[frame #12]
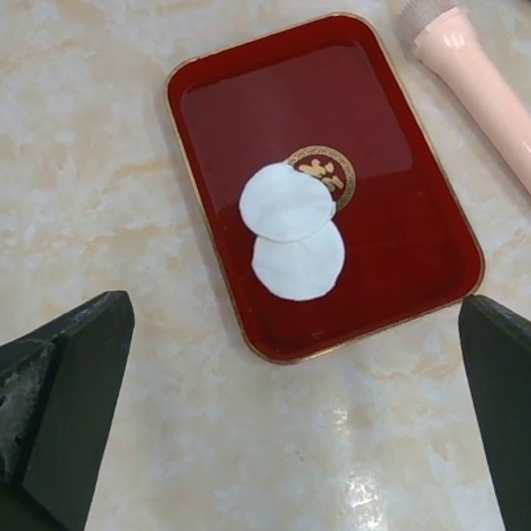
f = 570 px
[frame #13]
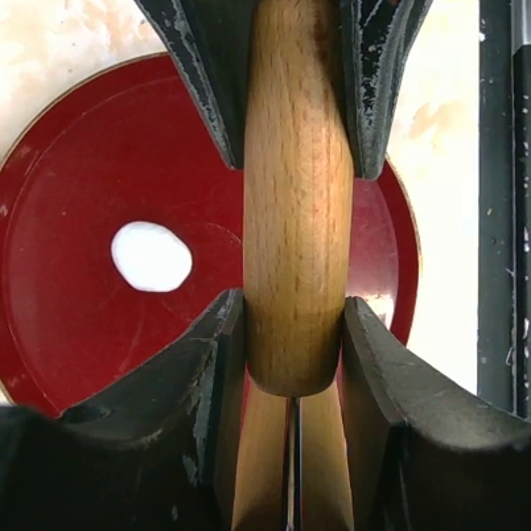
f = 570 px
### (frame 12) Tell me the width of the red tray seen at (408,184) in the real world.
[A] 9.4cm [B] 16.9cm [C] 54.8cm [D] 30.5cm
B

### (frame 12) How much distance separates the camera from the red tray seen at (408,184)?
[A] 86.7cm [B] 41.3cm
B

